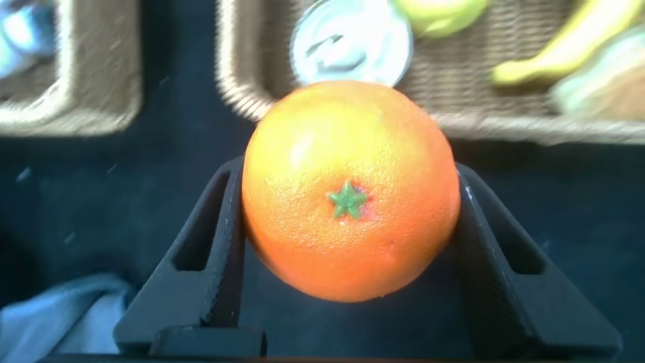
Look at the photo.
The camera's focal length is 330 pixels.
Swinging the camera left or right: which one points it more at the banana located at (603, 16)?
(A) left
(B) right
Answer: B
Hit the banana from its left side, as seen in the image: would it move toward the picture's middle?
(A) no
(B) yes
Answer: A
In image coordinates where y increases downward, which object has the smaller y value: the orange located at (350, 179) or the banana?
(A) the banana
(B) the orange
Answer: A
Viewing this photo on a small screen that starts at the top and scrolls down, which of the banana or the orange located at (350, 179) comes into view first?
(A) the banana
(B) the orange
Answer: A
